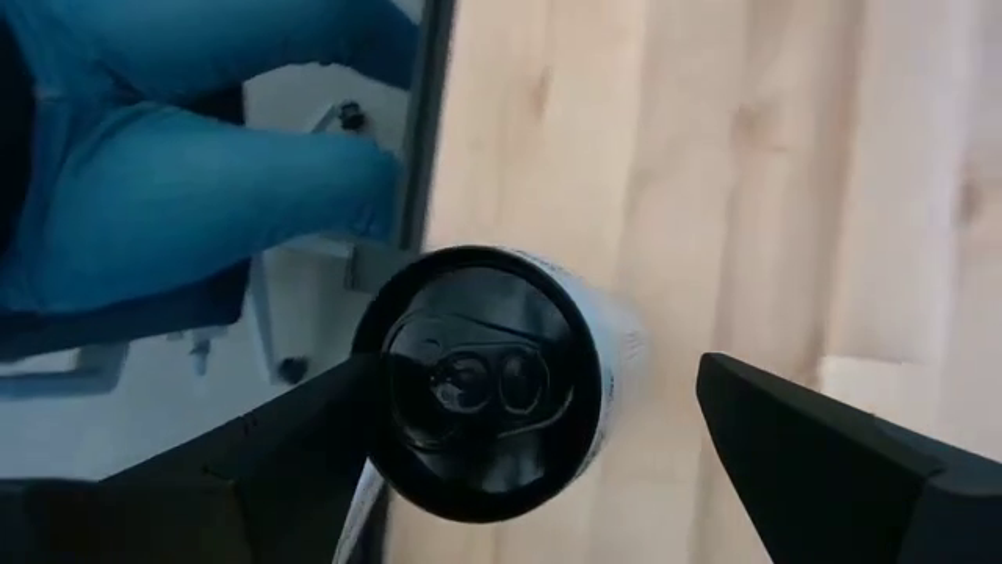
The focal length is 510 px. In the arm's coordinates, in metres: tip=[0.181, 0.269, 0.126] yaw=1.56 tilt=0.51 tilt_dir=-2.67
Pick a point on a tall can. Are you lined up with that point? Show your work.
Tall can: pixel (512, 347)
Spot straight below the gripper: (544, 370)
Gap right in the picture ≈ -0.005 m
Gap up in the picture ≈ 0.005 m
Picture right, in the arm's axes = (cos(yaw), sin(yaw)) = (cos(1.56), sin(1.56)) = (0.011, 1.000)
Picture up, in the arm's axes = (-sin(yaw), cos(yaw)) = (-1.000, 0.011)
Move = gap right × picture right + gap up × picture up = -0.005 × (0.011, 1.000) + 0.005 × (-1.000, 0.011) = (-0.005, -0.005) m
New position = tip + move = (0.181, 0.269) + (-0.005, -0.005) = (0.176, 0.264) m
Length of the move = √((-0.005)² + (-0.005)²) = 0.007 m
Lined up (within 0.02 m)? 0.007 < 0.02, so yes
